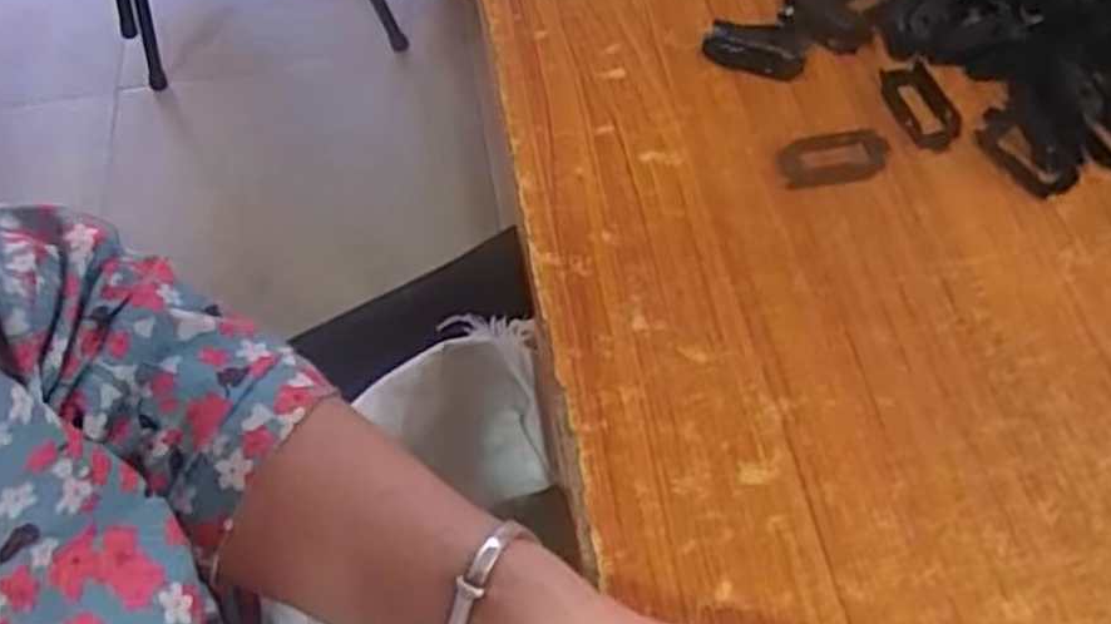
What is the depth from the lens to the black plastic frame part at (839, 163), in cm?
45.0
